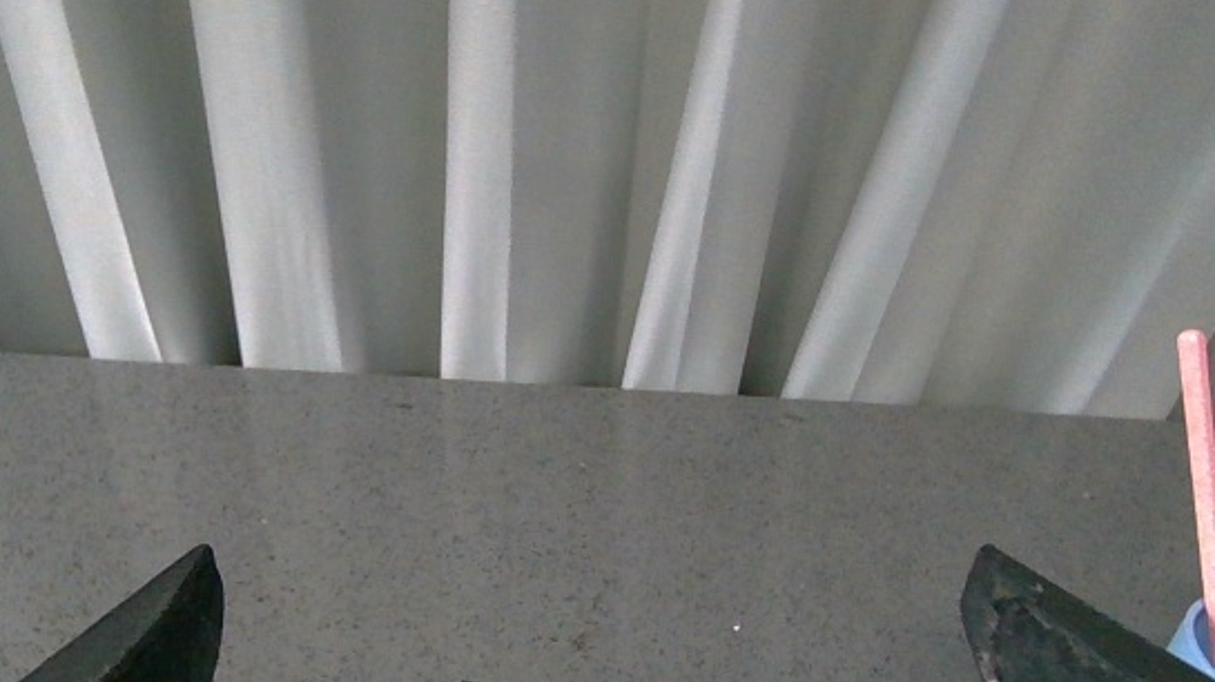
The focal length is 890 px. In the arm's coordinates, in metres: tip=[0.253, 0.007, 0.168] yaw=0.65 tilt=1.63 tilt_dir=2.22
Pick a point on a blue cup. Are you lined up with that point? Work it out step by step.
Blue cup: at (1193, 636)
Spot straight below the gripper: below the image
Offset right in the image ~ 0.262 m
Offset up in the image ~ 0.179 m
Image right, in the arm's axes = (cos(yaw), sin(yaw)) = (cos(0.65), sin(0.65)) = (0.796, 0.605)
Image up, in the arm's axes = (-sin(yaw), cos(yaw)) = (-0.605, 0.796)
Move = offset right * image right + offset up * image up = 0.262 * (0.796, 0.605) + 0.179 * (-0.605, 0.796) = (0.100, 0.301) m
Target = tip + move = (0.253, 0.007) + (0.100, 0.301) = (0.353, 0.308) m
Distance to move = sqrt(0.100**2 + 0.301**2) = 0.317 m
Lined up (within 0.02 m)? 0.317 >= 0.02, so no
